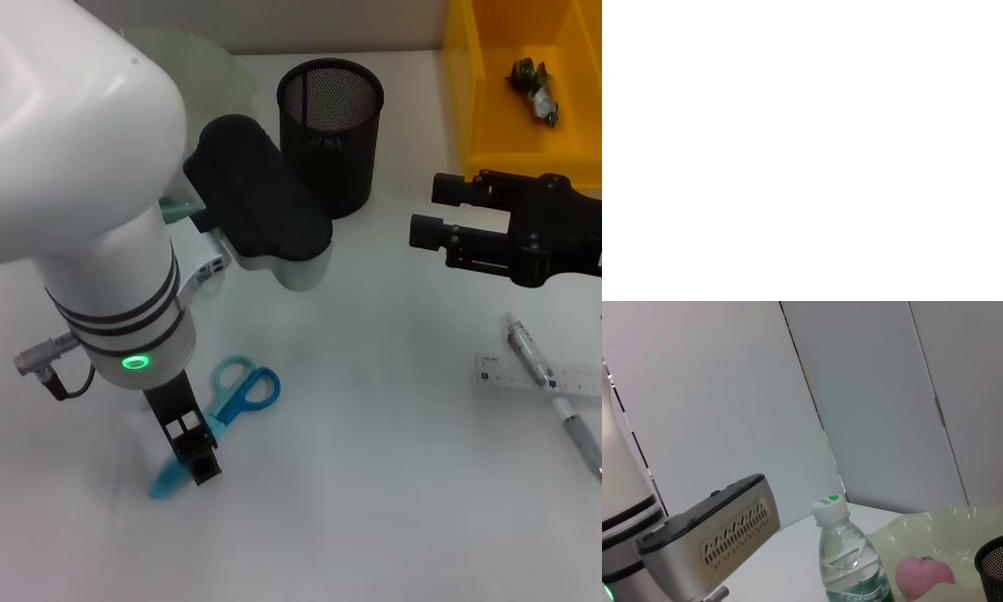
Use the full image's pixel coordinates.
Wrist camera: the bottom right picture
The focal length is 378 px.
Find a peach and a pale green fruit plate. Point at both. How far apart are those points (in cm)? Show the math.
Peach: pixel (922, 572), depth ~ 43.4 cm
Pale green fruit plate: pixel (953, 530), depth ~ 54.0 cm
Difference across the image ~ 7.9 cm
Depth difference = 54.0 - 43.4 = 10.6 cm
Straight-line distance = sqrt(difference across the image**2 + depth difference**2) = sqrt(7.9**2 + 10.6**2) = 13.2 cm
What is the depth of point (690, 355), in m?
0.81
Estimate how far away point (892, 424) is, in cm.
68.6
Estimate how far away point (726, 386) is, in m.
0.84
